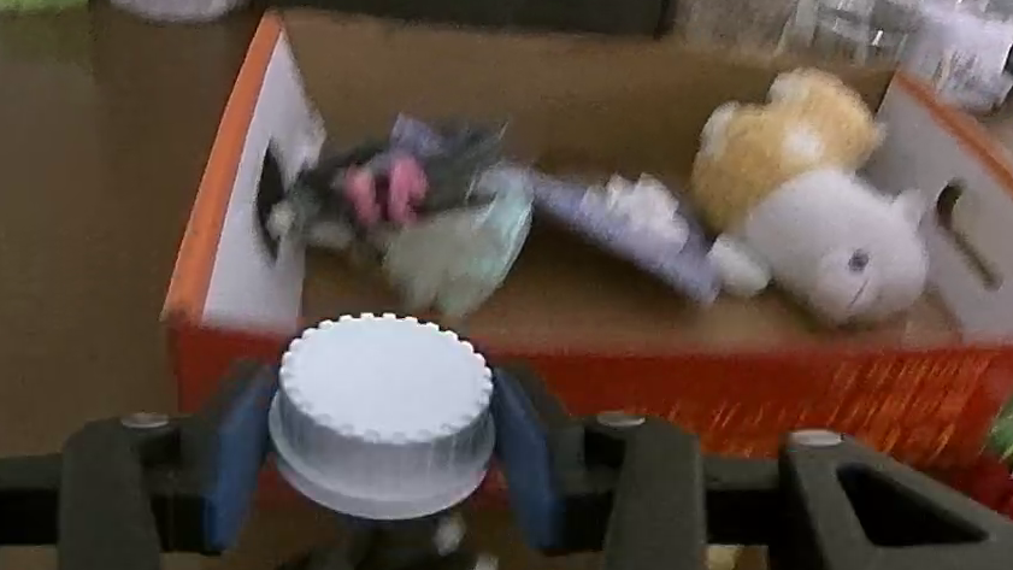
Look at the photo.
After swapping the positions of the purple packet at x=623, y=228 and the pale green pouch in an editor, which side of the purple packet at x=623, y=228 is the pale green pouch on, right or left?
right

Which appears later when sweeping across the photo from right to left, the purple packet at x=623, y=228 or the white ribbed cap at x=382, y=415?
the white ribbed cap

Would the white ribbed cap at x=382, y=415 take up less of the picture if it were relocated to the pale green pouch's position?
yes

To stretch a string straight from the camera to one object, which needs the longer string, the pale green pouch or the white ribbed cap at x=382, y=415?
the pale green pouch

